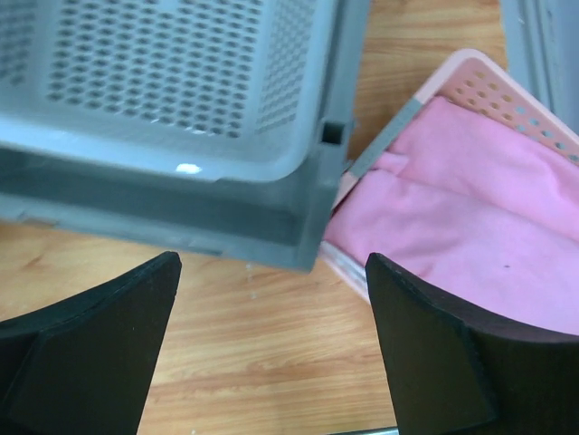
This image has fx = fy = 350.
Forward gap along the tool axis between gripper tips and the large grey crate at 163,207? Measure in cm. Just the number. 13.1
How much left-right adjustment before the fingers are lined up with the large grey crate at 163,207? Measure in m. left by 0.106
